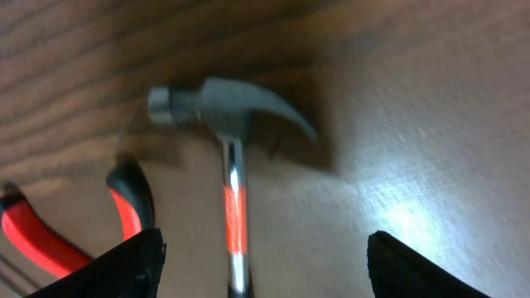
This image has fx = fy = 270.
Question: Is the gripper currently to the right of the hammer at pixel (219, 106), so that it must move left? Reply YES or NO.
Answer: YES

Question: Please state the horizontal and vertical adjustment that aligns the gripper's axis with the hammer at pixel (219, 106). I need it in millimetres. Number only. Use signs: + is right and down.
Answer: [-17, -41]

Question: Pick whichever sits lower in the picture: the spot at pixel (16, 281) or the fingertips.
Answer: the spot at pixel (16, 281)

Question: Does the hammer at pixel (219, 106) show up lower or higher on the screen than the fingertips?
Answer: higher

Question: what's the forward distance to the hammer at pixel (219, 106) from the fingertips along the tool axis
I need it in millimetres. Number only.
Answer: 30

